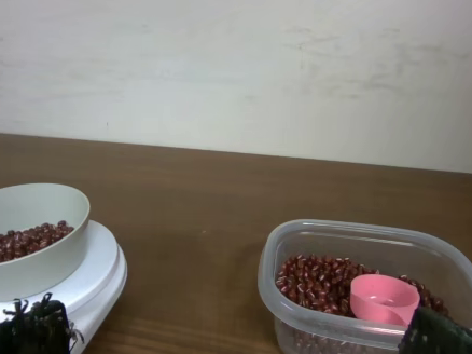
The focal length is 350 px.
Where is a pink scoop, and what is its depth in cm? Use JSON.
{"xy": [385, 298], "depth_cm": 25.8}
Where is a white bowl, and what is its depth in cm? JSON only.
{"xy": [15, 208], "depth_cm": 33.1}
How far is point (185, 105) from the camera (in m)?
0.606
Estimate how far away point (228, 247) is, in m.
0.397
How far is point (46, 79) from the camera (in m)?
0.623
